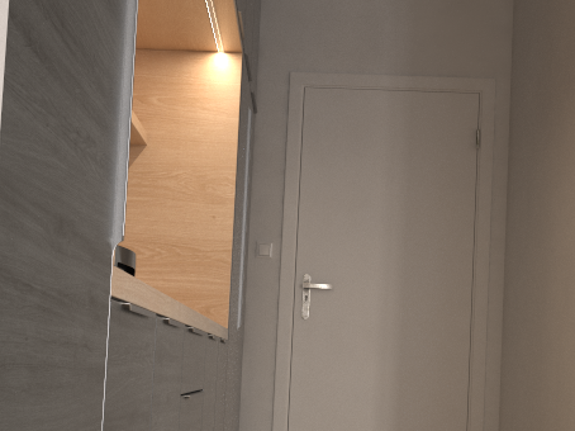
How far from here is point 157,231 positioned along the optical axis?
4.12 m

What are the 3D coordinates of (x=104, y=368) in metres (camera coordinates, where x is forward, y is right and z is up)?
(1.46, -0.24, -0.20)

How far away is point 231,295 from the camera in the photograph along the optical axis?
4.15 meters

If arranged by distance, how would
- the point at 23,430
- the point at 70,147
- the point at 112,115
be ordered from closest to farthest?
the point at 23,430 → the point at 70,147 → the point at 112,115

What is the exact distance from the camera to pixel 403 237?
210 inches

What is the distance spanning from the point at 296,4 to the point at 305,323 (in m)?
1.54

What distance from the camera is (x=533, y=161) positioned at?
479 centimetres

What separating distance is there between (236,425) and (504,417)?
121cm

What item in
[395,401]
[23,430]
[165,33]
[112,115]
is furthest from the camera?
[395,401]

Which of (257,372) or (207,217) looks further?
(257,372)

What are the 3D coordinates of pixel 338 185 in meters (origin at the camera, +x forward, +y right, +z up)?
(5.38, 0.24, 0.14)

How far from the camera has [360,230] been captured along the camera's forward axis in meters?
5.35

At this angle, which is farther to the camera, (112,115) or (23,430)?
(112,115)

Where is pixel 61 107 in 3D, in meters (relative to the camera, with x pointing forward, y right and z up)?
(1.14, -0.23, 0.11)

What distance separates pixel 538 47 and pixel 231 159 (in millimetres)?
1501

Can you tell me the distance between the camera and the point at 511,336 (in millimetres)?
5055

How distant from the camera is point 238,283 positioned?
182 inches

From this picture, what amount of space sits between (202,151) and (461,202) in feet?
5.46

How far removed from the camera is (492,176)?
5.37 meters

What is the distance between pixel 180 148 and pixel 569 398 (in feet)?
5.39

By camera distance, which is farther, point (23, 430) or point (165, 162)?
point (165, 162)

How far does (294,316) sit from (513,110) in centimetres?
139

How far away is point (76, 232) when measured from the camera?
1245 mm
